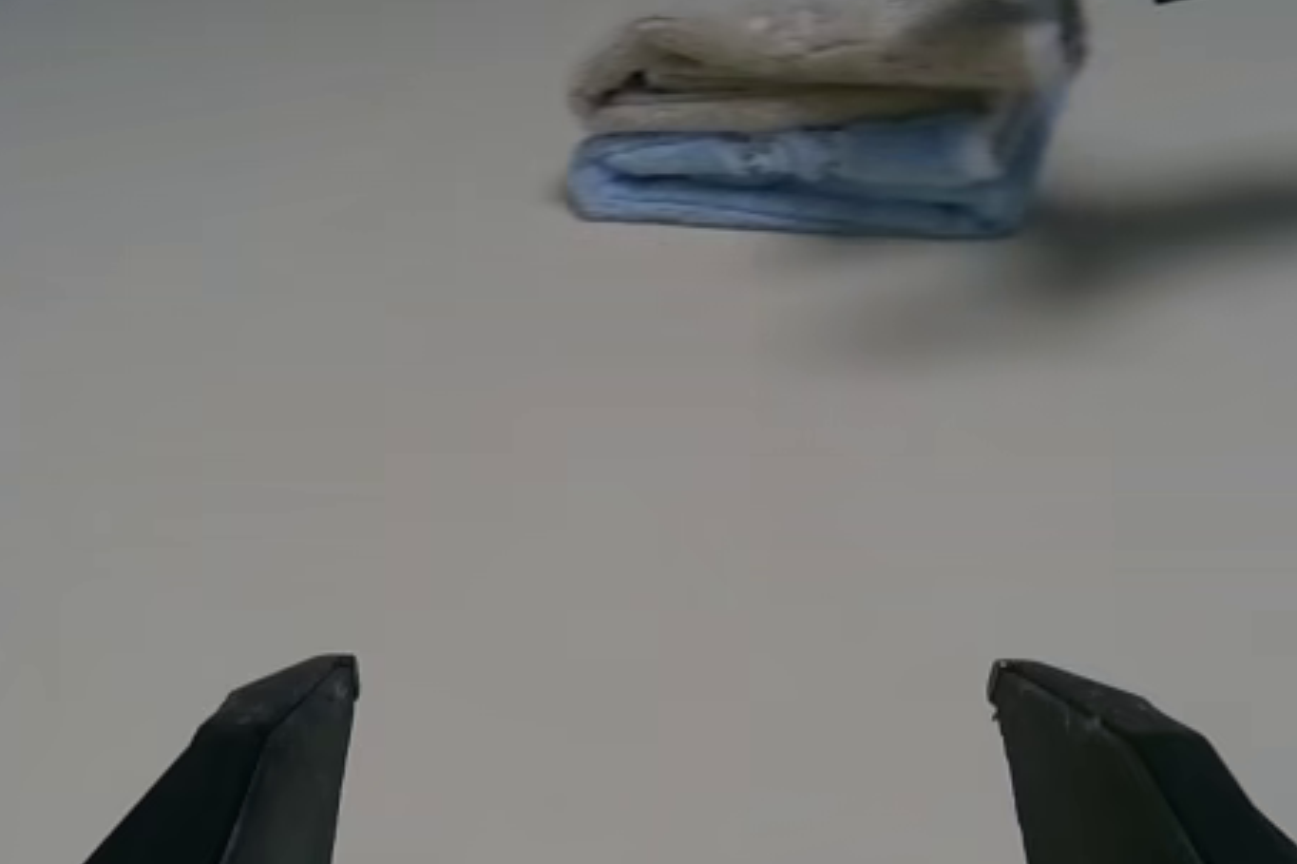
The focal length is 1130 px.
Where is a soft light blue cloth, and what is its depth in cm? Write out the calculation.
Pixel: (950, 172)
Edge pixels: (578, 206), (1038, 164)
Size in the image = √((1038 - 578)² + (206 - 164)²) = 462 px
Real size ≈ 17.6 cm
Depth = focal length × real size / size in the image = 1130 × 17.6 / 462 = 43.0 cm
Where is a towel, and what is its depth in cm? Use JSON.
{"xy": [768, 29], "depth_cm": 39.4}
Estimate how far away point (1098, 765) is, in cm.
9.9
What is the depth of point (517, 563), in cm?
28.7
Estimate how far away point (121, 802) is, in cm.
24.2
